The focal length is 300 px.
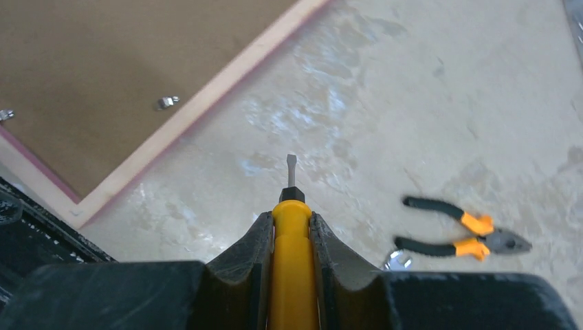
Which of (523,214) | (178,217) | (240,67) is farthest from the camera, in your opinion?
(523,214)

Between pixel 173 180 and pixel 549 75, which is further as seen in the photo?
pixel 549 75

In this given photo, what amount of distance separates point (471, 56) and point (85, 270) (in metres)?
0.35

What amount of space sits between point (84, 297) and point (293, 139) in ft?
0.82

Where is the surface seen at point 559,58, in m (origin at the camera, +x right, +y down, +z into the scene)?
(0.270, -0.114, 0.304)

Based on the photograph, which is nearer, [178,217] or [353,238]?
[178,217]

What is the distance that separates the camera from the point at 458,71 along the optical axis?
29.2cm

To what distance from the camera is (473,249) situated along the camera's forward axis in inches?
11.42

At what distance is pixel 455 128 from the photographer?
11.63 inches

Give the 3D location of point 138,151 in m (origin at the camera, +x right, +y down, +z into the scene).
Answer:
(-0.130, -0.014, 0.243)

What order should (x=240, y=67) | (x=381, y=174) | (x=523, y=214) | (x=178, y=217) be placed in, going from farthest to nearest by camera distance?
1. (x=523, y=214)
2. (x=381, y=174)
3. (x=178, y=217)
4. (x=240, y=67)

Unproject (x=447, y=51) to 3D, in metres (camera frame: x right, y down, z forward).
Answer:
(0.147, -0.115, 0.290)

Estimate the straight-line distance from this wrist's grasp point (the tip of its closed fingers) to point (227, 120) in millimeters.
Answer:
152

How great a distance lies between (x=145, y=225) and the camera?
26.6 cm

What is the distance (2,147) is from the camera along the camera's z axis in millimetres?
233

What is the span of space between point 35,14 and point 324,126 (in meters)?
0.25

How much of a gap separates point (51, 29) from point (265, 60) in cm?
17.2

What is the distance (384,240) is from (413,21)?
21.4cm

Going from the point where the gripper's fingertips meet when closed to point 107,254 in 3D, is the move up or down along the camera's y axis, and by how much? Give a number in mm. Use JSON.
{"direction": "down", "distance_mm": 51}

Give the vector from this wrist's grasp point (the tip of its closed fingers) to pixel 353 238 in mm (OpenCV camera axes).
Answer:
(56, 41, 141)

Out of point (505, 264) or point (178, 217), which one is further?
point (505, 264)

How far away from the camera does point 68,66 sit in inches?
9.48

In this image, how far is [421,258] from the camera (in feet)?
0.98

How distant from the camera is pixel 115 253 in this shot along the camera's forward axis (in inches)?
10.41

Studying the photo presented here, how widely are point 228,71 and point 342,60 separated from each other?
4.15 inches

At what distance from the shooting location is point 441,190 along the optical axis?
29.7 centimetres

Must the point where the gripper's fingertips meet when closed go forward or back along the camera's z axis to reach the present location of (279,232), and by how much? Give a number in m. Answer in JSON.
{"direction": "back", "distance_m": 0.026}
